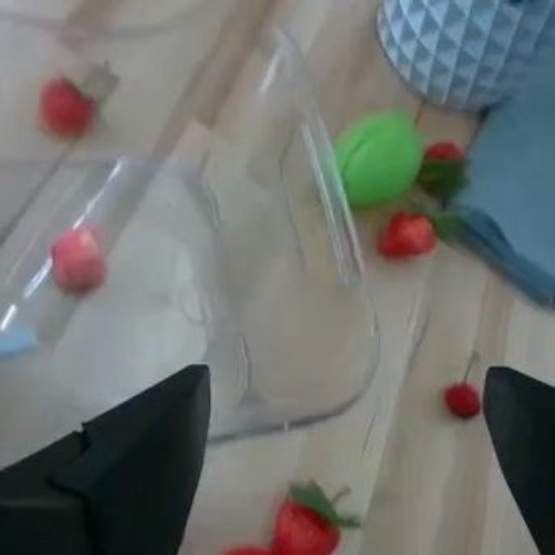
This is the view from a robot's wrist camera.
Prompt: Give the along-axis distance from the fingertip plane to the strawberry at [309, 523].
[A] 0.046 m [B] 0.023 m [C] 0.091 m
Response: [C]

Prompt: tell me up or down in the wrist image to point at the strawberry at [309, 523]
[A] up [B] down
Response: [B]

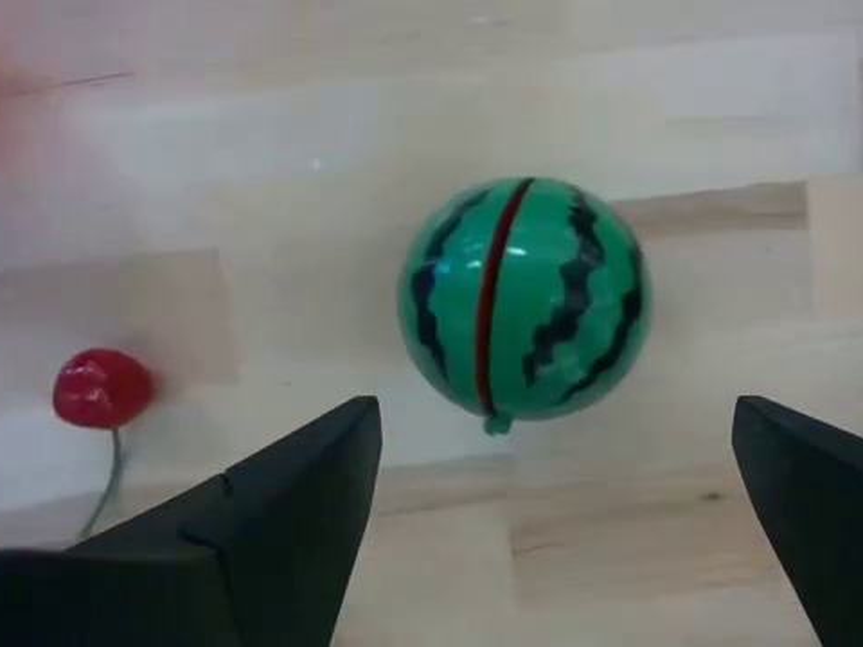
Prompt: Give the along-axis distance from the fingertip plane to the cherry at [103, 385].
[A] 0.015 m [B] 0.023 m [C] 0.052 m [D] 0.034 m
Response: [C]

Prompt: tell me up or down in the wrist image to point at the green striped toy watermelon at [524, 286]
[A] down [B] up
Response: [B]

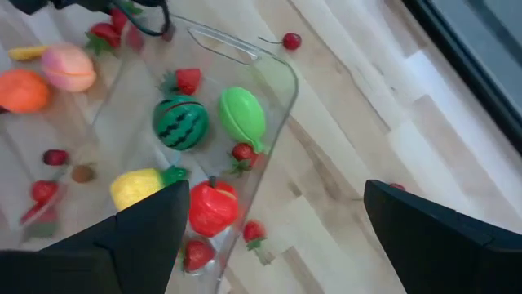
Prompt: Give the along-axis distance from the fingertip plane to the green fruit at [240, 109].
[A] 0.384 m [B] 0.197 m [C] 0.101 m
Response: [B]

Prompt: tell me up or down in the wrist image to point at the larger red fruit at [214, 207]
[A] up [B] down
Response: [B]

